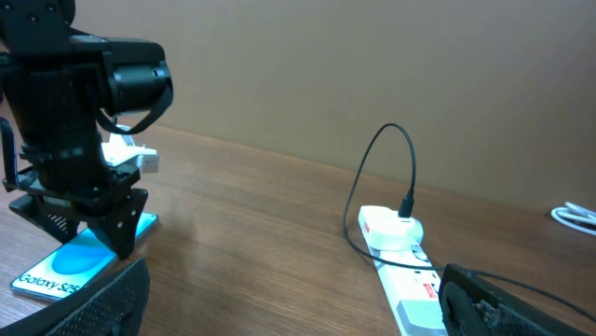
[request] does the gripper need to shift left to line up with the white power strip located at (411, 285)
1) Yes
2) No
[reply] 2) No
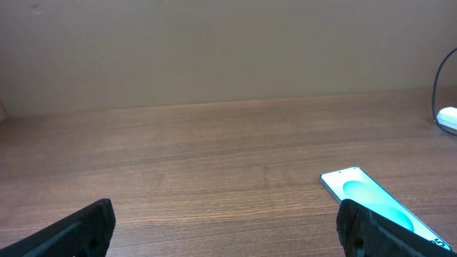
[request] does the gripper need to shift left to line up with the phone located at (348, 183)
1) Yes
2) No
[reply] 2) No
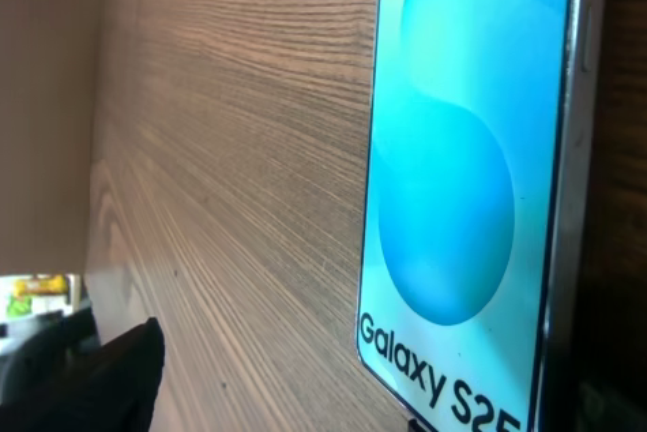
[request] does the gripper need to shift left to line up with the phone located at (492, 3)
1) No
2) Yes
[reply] 1) No
